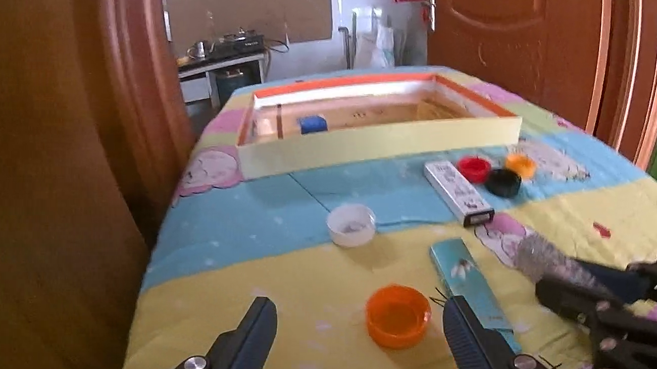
Range to the orange cap @ (398,322) (inches)?
5.5

The orange cap @ (398,322) — how wide is it in reality (inches)?
1.2

